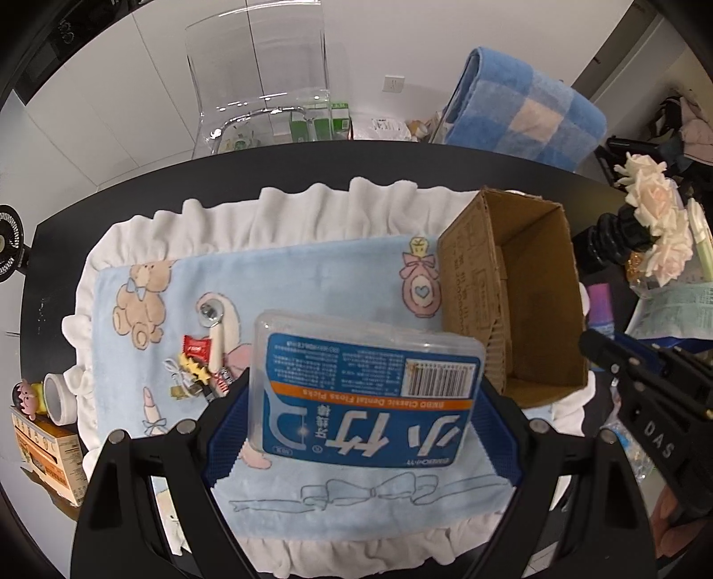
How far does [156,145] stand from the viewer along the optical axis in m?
0.98

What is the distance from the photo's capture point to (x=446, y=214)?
366 mm

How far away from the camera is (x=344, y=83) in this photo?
0.93m

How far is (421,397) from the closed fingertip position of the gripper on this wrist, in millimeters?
48

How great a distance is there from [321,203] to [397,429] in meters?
0.32

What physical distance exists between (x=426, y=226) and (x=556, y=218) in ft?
0.57

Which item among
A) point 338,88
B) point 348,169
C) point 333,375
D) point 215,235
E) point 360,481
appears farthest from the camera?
point 338,88

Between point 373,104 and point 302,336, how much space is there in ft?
4.38

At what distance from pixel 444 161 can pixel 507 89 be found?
295 millimetres

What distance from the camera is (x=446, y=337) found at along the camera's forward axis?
0.09 m

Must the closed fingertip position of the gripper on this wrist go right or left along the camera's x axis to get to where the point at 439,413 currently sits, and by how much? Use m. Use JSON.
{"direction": "right", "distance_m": 0.028}

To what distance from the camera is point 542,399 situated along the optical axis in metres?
0.19

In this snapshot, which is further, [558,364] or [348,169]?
[348,169]

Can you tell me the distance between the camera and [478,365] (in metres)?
0.09

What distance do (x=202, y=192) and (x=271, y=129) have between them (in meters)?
0.97

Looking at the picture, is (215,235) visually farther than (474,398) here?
Yes

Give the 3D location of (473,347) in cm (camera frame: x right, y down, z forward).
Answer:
(3.9, 1.9, 9.0)

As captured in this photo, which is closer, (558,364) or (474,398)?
(474,398)

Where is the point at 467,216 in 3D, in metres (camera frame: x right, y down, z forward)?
(0.106, -0.079, 0.254)

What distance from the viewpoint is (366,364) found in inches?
3.36

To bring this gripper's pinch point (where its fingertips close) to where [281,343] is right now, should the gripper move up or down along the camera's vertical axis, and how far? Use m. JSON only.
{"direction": "up", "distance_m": 0.019}

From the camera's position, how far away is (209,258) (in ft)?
1.05

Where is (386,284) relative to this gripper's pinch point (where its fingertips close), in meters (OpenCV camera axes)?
(0.030, -0.047, 0.208)

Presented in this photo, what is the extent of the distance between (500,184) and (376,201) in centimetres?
23.2

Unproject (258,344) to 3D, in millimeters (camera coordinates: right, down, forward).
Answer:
(-34, 16, 83)

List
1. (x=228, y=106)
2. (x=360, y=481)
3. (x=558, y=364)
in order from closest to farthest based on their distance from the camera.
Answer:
(x=558, y=364) → (x=360, y=481) → (x=228, y=106)

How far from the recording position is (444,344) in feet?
0.29
